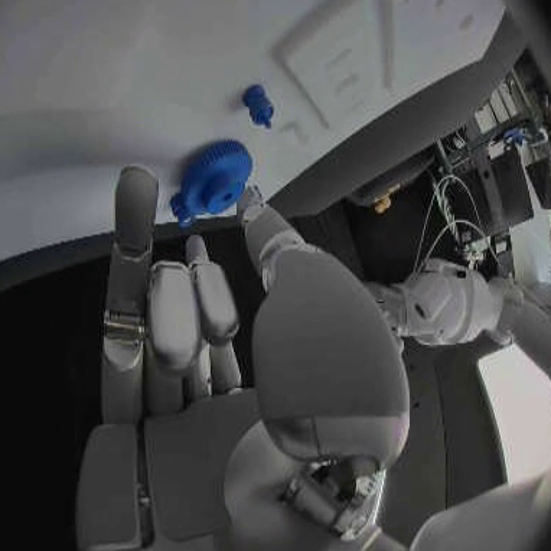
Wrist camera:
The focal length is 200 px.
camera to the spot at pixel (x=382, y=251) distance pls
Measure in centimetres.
253.2

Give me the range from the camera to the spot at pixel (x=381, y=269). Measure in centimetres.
256.8

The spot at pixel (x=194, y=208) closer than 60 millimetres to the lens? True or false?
false

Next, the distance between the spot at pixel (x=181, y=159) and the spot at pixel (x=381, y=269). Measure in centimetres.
290.7

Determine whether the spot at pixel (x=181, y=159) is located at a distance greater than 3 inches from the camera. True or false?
true

